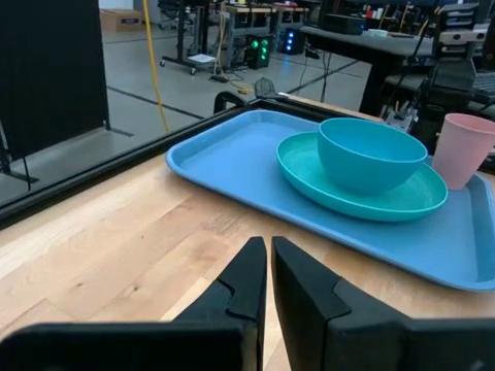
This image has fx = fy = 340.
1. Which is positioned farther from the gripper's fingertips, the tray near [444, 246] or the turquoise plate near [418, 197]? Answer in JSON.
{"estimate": "turquoise plate"}
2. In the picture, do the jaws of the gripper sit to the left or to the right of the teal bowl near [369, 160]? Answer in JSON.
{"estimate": "left"}
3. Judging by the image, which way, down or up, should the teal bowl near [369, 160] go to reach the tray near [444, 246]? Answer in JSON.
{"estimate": "down"}
